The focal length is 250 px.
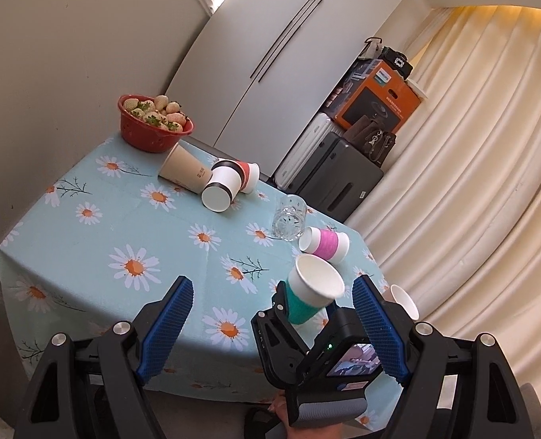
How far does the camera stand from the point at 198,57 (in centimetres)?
133.1

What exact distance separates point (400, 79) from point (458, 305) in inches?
54.11

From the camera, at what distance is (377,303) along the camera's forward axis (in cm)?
9.0

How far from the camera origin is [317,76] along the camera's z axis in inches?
58.86

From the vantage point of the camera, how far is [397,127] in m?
1.457

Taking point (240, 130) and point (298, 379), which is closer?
point (298, 379)

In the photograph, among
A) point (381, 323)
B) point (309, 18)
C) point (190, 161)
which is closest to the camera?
point (381, 323)

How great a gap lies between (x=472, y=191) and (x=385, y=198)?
0.563 metres

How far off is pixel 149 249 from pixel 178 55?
1502 mm

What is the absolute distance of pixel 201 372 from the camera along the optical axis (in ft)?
0.925

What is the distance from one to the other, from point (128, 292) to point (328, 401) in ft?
0.754

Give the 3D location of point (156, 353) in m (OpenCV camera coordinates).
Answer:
(-0.041, 0.048, 0.071)

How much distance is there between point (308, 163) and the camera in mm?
1564

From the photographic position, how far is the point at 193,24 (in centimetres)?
106.5

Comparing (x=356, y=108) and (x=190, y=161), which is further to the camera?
(x=356, y=108)

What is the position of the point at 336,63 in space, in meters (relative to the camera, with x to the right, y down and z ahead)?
(0.463, -1.107, 1.443)

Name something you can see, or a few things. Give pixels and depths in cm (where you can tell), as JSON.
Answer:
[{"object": "pink cup", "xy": [325, 244], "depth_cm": 49.8}, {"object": "clear glass", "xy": [289, 218]}]

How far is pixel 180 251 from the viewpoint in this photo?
0.322 meters
